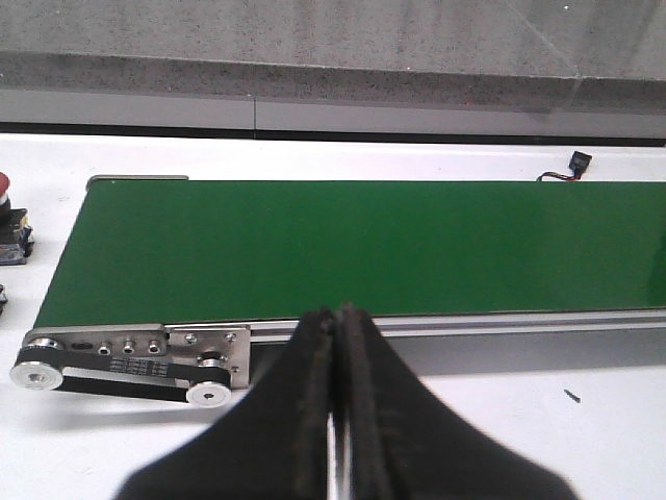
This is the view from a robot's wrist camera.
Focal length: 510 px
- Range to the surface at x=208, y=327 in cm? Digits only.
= 32.0
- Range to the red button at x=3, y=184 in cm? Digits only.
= 39.5
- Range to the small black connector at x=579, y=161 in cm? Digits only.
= 61.6
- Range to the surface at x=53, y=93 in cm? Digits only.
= 55.1
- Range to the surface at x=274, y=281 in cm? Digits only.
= 35.0
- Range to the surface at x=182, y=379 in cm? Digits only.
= 31.3
